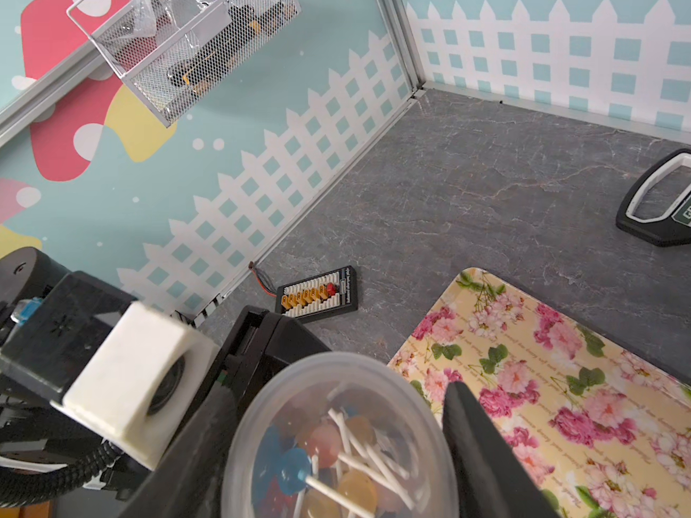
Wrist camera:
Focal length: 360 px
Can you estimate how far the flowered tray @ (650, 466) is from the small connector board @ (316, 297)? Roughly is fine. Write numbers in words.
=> Forty-one centimetres.
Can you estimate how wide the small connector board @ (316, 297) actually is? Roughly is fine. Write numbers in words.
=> Seven centimetres.
